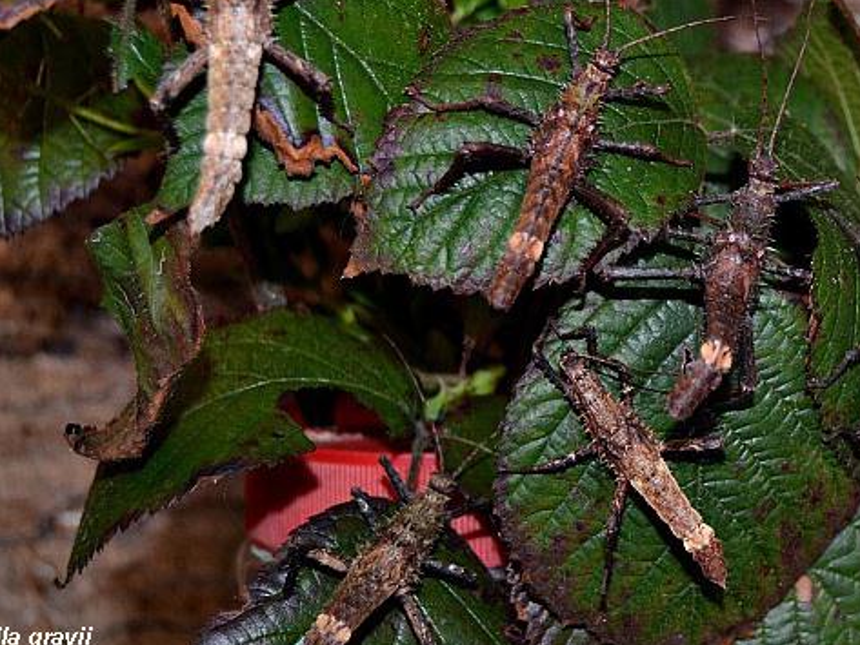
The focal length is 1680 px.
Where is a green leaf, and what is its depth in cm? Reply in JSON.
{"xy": [728, 487], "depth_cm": 28.7}
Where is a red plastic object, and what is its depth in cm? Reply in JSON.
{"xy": [335, 484], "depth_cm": 32.7}
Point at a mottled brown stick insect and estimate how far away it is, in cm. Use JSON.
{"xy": [733, 266], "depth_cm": 29.5}
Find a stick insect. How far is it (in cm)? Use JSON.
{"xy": [240, 37], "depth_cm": 28.7}
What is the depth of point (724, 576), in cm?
28.4
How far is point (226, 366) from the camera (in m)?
0.300
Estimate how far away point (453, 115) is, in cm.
27.5
